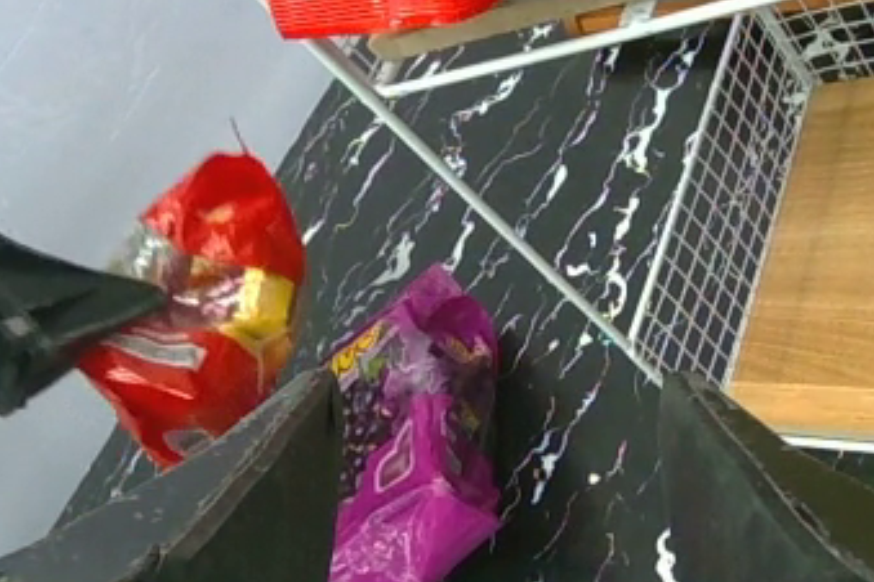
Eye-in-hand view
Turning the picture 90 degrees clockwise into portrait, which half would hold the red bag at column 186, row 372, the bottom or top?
top
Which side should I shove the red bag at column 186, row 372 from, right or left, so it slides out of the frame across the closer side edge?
right
